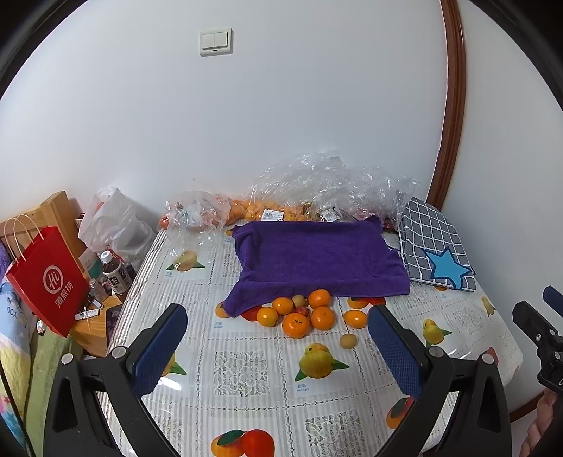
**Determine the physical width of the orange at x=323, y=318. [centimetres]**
about 4.1 centimetres

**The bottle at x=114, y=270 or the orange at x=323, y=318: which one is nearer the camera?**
the orange

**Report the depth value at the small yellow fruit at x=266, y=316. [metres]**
about 0.337 metres

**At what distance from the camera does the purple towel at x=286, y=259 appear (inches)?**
about 18.8 inches

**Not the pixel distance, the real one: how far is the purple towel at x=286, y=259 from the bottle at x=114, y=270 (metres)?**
about 0.425 metres

